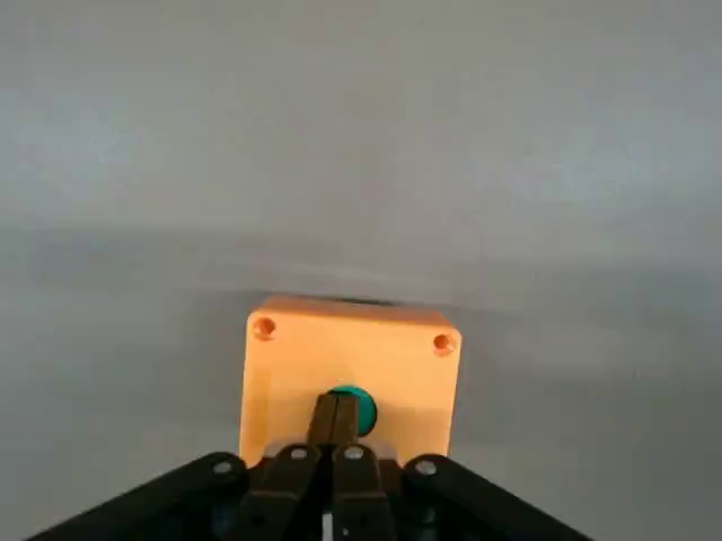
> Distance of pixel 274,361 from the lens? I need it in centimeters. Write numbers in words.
seventeen centimetres
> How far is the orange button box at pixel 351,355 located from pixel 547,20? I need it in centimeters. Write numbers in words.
nineteen centimetres
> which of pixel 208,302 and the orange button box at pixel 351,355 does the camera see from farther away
pixel 208,302
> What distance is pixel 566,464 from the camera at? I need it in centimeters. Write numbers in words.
twenty-five centimetres
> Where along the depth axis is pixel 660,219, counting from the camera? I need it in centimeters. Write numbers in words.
twenty-three centimetres
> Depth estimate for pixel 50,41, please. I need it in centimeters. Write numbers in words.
twenty-two centimetres
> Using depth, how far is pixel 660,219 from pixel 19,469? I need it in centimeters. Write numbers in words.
thirty-eight centimetres
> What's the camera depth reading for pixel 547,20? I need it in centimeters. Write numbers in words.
twenty-two centimetres
